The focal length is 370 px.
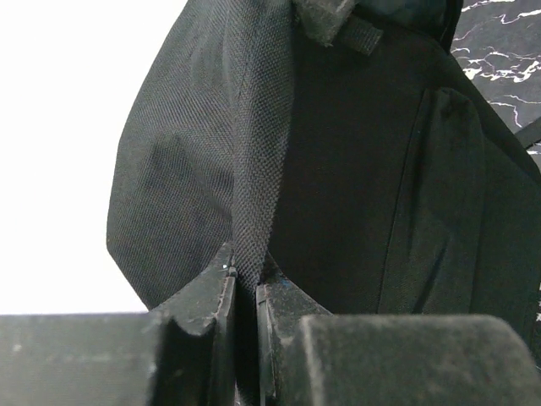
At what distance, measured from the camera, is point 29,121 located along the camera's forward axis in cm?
51.6

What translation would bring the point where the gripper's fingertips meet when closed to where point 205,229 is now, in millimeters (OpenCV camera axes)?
(-18, -8, 5)

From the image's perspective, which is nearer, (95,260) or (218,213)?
(218,213)

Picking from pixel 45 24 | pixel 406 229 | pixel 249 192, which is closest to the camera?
pixel 249 192

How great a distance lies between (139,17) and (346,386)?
66.2 cm

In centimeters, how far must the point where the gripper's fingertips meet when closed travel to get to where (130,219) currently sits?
5.5

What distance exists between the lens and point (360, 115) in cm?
21.4

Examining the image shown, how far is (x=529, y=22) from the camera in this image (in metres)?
0.49

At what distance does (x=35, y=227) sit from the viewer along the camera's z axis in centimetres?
54.3

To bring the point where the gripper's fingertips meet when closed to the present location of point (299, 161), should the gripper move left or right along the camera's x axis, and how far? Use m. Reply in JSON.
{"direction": "right", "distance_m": 0.025}

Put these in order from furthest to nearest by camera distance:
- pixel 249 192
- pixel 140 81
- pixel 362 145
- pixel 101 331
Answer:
pixel 140 81 → pixel 362 145 → pixel 249 192 → pixel 101 331

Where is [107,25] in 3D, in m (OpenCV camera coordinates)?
(-0.251, -0.274, 0.550)

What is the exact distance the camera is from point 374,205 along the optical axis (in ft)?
0.73

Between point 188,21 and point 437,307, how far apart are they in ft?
0.73

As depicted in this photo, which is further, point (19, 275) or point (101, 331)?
point (19, 275)

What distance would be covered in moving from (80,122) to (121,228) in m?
0.47

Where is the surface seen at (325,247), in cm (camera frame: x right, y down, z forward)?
(3.0, 2.4, 20.2)

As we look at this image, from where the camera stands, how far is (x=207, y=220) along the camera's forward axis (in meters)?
0.15

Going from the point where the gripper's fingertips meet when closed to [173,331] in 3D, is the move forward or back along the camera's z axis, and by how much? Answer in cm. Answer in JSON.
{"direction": "back", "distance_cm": 11.2}

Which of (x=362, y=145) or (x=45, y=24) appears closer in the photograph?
(x=362, y=145)

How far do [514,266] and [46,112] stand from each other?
0.61 metres

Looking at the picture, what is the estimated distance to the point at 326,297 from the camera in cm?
20.1

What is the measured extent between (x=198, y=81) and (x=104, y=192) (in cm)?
50.4

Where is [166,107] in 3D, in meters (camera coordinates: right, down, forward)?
(-0.046, -0.041, 0.157)

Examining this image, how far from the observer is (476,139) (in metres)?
0.27

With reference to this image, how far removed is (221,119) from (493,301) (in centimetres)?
28.6

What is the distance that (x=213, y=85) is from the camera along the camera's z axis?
14.6cm
